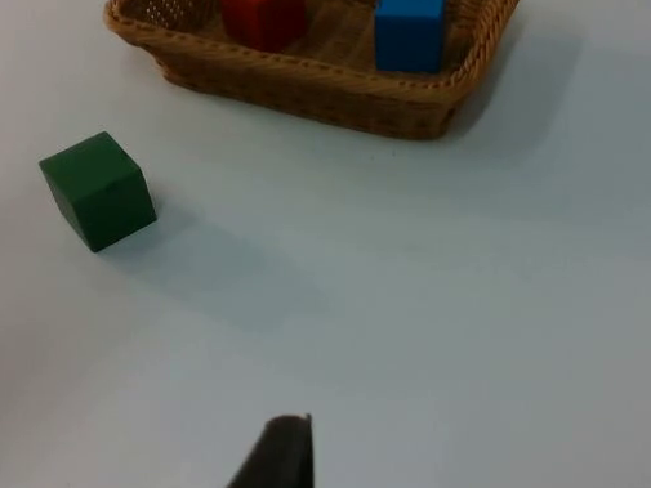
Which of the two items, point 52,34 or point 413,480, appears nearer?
point 413,480

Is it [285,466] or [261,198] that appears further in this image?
[261,198]

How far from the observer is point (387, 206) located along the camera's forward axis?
53.8 cm

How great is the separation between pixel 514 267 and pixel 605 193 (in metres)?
0.093

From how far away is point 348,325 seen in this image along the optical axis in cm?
47.4

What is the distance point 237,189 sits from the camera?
0.558 meters

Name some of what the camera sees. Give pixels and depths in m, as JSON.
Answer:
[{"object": "basket", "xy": [319, 95], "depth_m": 0.570}, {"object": "green cube", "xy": [97, 191], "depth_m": 0.499}]

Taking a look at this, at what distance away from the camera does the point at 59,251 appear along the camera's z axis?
0.531m

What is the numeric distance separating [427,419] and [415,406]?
1.0 centimetres

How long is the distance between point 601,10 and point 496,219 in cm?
26.6

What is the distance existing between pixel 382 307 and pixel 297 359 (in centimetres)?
6.3

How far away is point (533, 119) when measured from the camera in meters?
0.589

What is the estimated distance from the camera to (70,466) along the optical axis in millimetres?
426

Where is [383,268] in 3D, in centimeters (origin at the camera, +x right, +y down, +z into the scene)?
(3.7, 1.6, 50.2)

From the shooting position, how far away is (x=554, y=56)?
63.7 cm

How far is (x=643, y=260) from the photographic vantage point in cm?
49.2

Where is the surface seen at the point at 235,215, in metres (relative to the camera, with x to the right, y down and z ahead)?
(-0.062, -0.020, 0.542)
